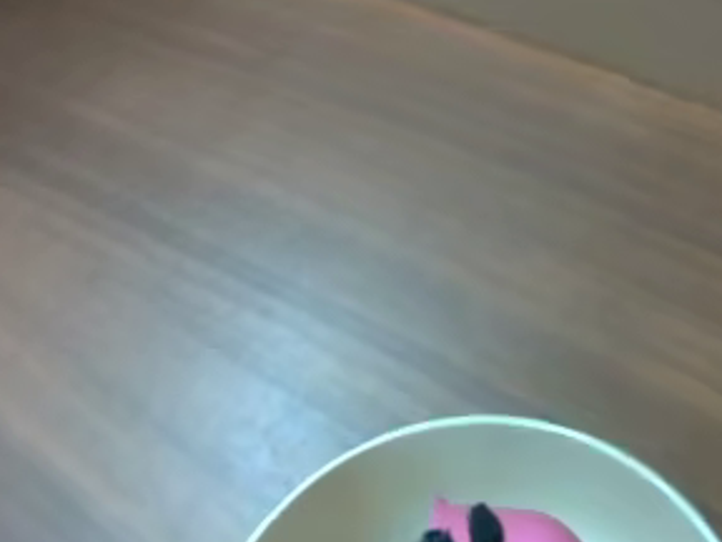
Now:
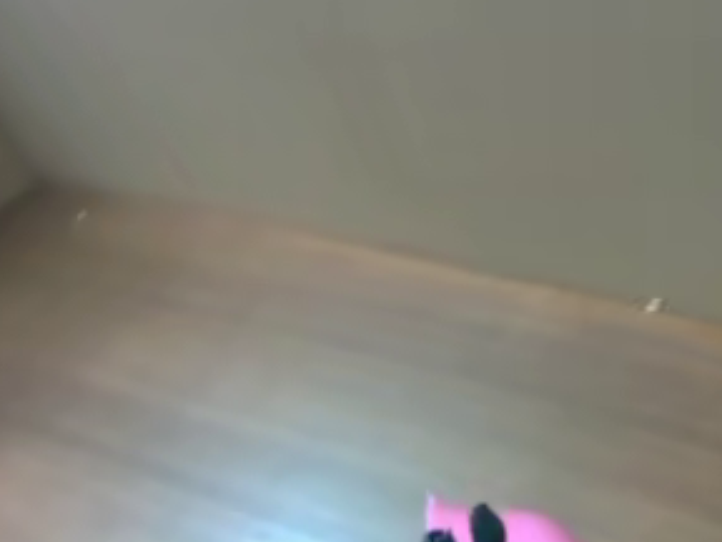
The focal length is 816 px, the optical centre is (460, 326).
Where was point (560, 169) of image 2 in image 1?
out of view
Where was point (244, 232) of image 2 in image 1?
out of view
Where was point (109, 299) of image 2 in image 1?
[112, 29]
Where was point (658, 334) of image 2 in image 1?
out of view
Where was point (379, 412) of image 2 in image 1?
[412, 194]
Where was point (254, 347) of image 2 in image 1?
[275, 103]
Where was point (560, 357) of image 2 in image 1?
[631, 160]
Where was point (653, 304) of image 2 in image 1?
out of view
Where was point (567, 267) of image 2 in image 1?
[656, 55]
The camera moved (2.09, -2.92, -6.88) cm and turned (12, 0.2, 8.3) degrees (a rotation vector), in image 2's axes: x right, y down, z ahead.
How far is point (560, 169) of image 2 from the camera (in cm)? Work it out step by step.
Same point in image 1: out of view, so can't triangulate
Depth ≈ 49.8 cm
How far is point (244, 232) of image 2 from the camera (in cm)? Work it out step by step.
Same point in image 1: out of view, so can't triangulate
Depth ≈ 73.1 cm
